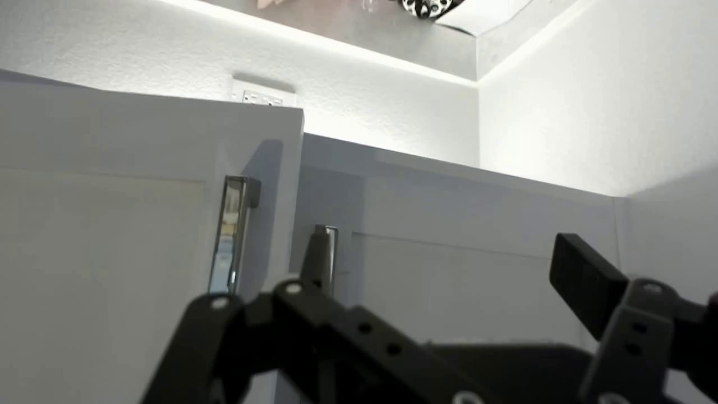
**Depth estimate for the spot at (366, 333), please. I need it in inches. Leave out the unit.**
3.5

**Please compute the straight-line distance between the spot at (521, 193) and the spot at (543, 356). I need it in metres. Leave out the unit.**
0.412

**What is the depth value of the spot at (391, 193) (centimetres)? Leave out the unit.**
41.4

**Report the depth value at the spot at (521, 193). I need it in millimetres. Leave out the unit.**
475

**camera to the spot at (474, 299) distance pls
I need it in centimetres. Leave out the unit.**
42.1

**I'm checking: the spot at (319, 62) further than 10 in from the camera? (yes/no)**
yes

